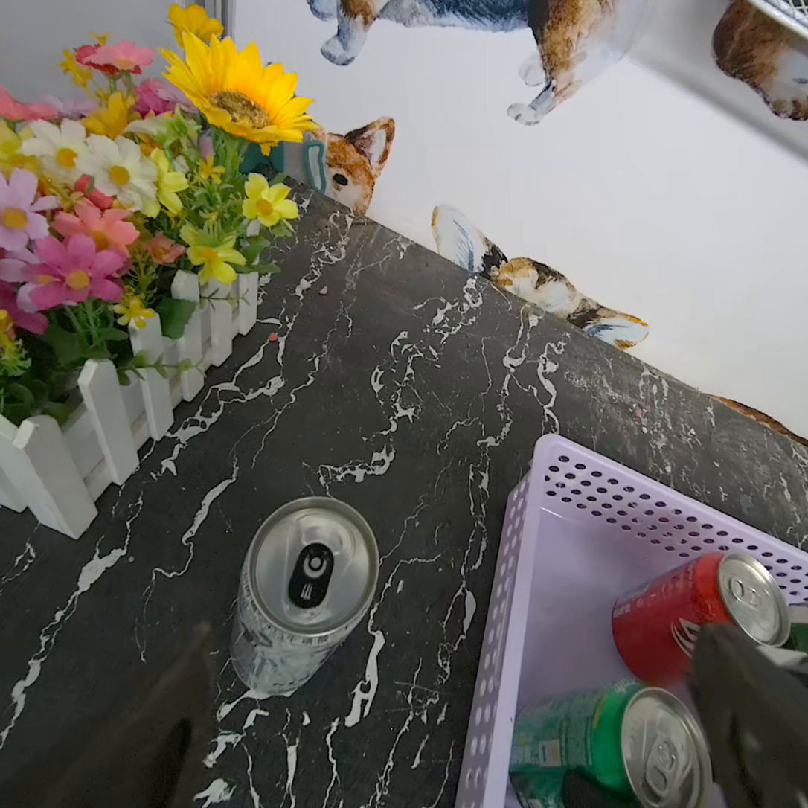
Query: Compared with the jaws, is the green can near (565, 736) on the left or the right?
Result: Right
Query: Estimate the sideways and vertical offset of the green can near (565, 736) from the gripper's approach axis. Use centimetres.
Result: 5.7 centimetres right / 20.3 centimetres down
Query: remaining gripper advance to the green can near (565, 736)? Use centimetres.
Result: Roughly 9.6 centimetres
